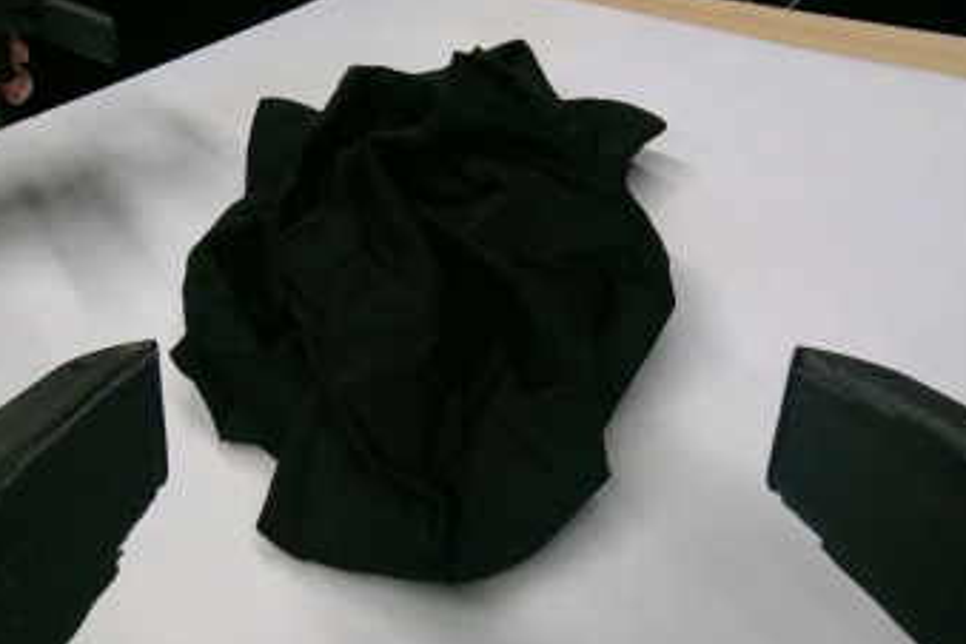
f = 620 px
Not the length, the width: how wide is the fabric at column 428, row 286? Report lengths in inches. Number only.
6.8
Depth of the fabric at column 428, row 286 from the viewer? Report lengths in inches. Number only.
7.9
